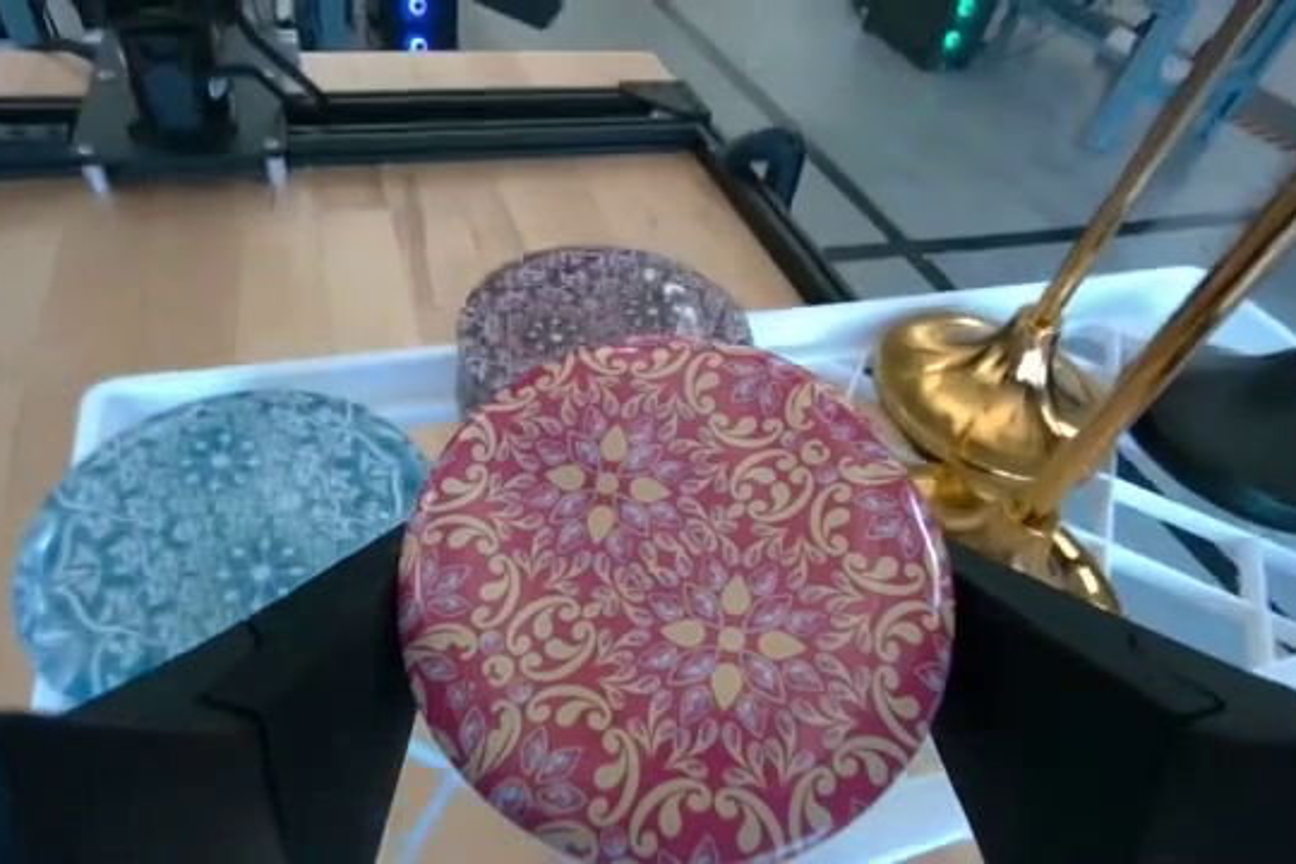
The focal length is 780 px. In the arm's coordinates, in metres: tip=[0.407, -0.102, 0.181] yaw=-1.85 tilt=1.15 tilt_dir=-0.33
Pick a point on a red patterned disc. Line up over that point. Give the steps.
Red patterned disc: pixel (678, 603)
Going straight down, the gripper lands at: (672, 562)
Gap right in the picture ≈ -0.003 m
Gap up in the picture ≈ -0.018 m
Picture right, in the arm's axes = (cos(yaw), sin(yaw)) = (cos(-1.85), sin(-1.85)) = (-0.276, -0.961)
Picture up, in the arm's axes = (-sin(yaw), cos(yaw)) = (0.961, -0.276)
Move = gap right · picture right + gap up · picture up = -0.003 · (-0.276, -0.961) + (-0.018) · (0.961, -0.276) = (-0.016, 0.008) m
Goal = tip + move = (0.407, -0.102) + (-0.016, 0.008) = (0.391, -0.094) m
Length of the move = √((-0.016)² + 0.008²) = 0.018 m
Lined up before the move (within 0.02 m)? 0.018 < 0.02, so yes
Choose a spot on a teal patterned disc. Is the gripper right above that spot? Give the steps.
Teal patterned disc: pixel (219, 514)
Going straight down, the gripper lands at: (672, 562)
Gap right in the picture ≈ -0.067 m
Gap up in the picture ≈ 0.010 m
Picture right, in the arm's axes = (cos(yaw), sin(yaw)) = (cos(-1.85), sin(-1.85)) = (-0.276, -0.961)
Picture up, in the arm's axes = (-sin(yaw), cos(yaw)) = (0.961, -0.276)
Move = gap right · picture right + gap up · picture up = -0.067 · (-0.276, -0.961) + 0.010 · (0.961, -0.276) = (0.028, 0.062) m
Goal = tip + move = (0.407, -0.102) + (0.028, 0.062) = (0.435, -0.040) m
Length of the move = √(0.028² + 0.062²) = 0.068 m
Lined up (within 0.02 m)? 0.068 ≥ 0.02, so no
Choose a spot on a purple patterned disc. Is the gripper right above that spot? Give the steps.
Purple patterned disc: pixel (601, 298)
Going straight down, the gripper lands at: (672, 562)
Gap right in the picture ≈ -0.010 m
Gap up in the picture ≈ 0.070 m
Picture right, in the arm's axes = (cos(yaw), sin(yaw)) = (cos(-1.85), sin(-1.85)) = (-0.276, -0.961)
Picture up, in the arm's axes = (-sin(yaw), cos(yaw)) = (0.961, -0.276)
Move = gap right · picture right + gap up · picture up = -0.010 · (-0.276, -0.961) + 0.070 · (0.961, -0.276) = (0.070, -0.010) m
Goal = tip + move = (0.407, -0.102) + (0.070, -0.010) = (0.477, -0.112) m
Length of the move = √(0.070² + (-0.010)²) = 0.071 m
Lined up (within 0.02 m)? 0.071 ≥ 0.02, so no
